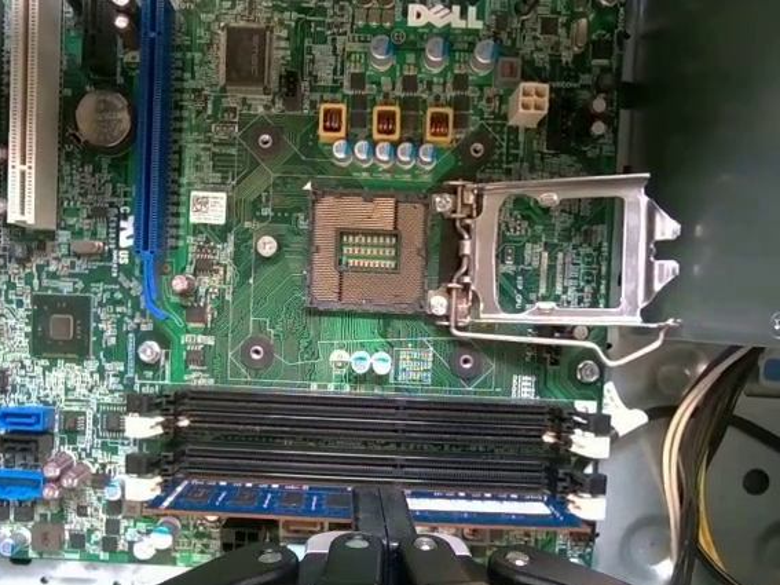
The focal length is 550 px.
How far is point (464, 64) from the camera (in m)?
0.191
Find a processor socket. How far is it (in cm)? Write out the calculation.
Pixel: (367, 248)
Edges: (366, 310), (370, 193)
Apparent size = sqrt((370 - 366)**2 + (310 - 193)**2) = 117 px
Real size ~ 4.1 cm
Depth = focal length * real size / apparent size = 550 * 4.1 / 117 = 19.3 cm
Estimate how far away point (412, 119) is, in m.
0.192
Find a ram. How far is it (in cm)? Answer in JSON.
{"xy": [273, 500], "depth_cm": 18.0}
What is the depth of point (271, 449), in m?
0.193
